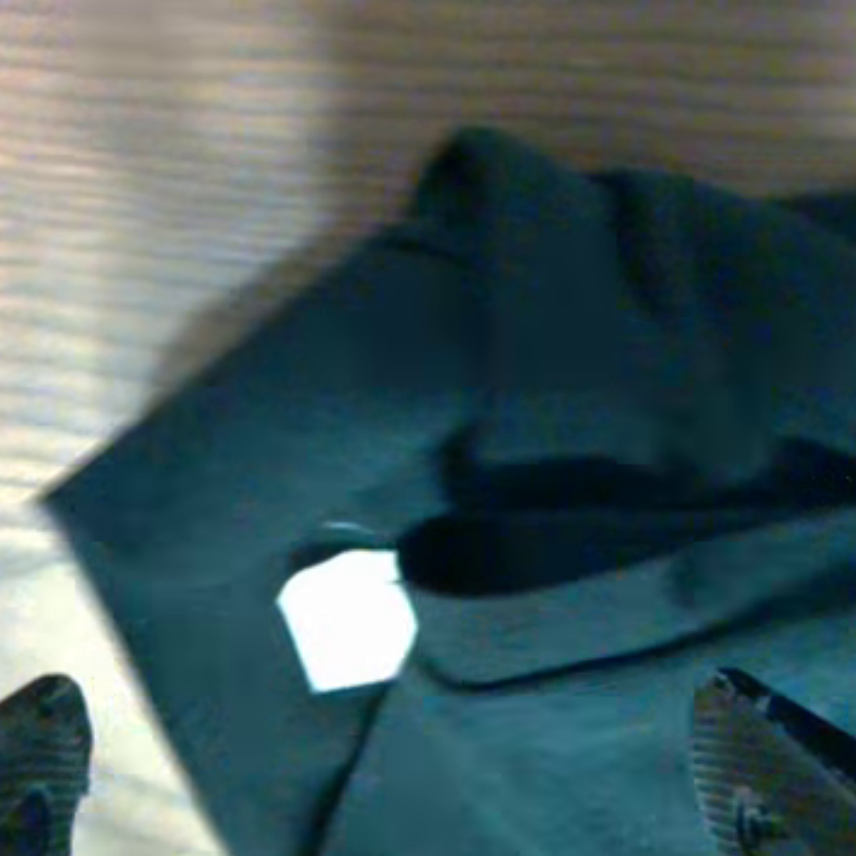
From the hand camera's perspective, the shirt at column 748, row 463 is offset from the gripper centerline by 9 millimetres up.
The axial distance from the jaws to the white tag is 63 millimetres.
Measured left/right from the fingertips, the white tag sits 8 millimetres left.
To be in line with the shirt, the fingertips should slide 62 millimetres right.
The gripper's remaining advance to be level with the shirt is 49 millimetres.
